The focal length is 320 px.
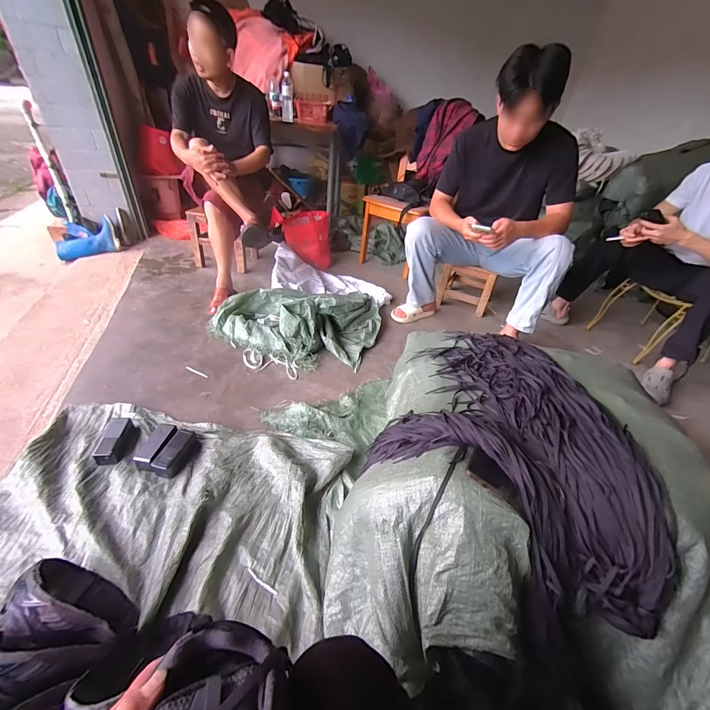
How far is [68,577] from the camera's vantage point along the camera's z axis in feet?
2.172

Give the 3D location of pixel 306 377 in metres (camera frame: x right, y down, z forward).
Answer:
(-0.196, 0.088, 1.295)

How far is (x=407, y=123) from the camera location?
205.1 cm

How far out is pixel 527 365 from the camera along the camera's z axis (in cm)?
87.1

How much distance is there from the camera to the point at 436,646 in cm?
48.5

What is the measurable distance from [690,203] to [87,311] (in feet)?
9.121

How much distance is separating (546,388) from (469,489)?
38.0cm

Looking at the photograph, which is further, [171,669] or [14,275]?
[14,275]

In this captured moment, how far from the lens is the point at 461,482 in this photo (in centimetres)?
57.0

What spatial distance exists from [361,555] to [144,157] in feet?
9.001

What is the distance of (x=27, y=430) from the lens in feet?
3.221

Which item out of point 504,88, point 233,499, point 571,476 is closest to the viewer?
point 571,476

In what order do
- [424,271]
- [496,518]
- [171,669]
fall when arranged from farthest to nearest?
[424,271] → [496,518] → [171,669]

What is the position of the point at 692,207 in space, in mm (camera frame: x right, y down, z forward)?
(1525, -666, 1463)

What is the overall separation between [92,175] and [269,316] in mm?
1616

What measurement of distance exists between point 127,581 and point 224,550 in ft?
0.637

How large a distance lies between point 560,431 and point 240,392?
3.257 ft

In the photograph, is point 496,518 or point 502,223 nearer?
point 496,518

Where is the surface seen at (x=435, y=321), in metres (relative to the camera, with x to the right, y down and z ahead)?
(0.454, -0.192, 1.827)

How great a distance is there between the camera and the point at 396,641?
0.499 metres

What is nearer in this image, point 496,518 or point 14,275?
point 496,518

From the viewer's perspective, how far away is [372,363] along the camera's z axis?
1415mm

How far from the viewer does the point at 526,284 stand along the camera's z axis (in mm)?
1395
